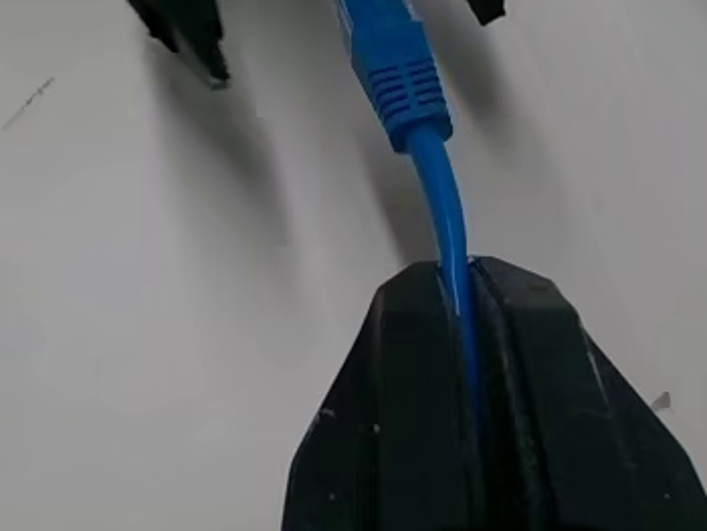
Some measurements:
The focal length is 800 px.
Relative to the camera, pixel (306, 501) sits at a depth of 0.06m.
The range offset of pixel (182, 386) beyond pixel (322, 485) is 0.10m.
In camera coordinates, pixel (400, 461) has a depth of 0.06m.
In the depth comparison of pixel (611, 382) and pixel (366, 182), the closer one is pixel (611, 382).
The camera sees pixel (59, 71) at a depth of 0.20m.
